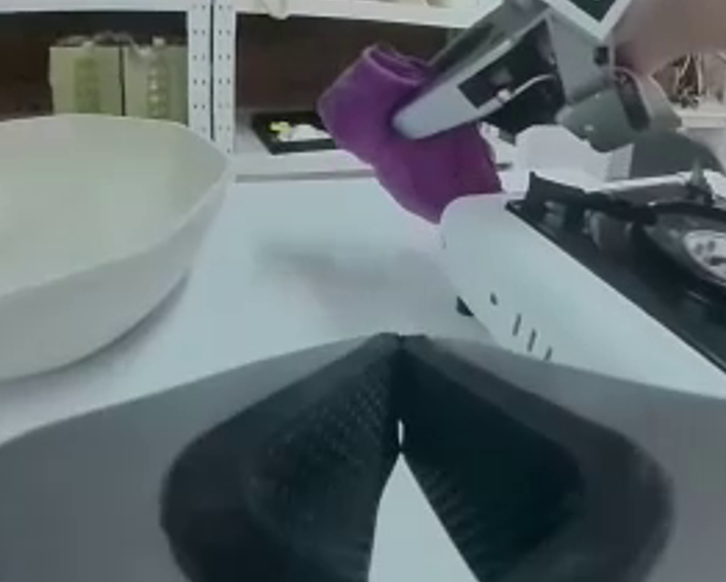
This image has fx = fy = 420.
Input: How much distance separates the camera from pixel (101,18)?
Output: About 116 centimeters.
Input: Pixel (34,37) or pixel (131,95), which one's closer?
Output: Pixel (131,95).
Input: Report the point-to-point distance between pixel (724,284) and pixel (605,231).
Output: About 8 centimeters.
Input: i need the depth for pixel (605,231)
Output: About 23 centimeters.
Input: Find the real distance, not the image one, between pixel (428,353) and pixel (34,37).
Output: About 184 centimeters.
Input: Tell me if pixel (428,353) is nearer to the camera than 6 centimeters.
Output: No.
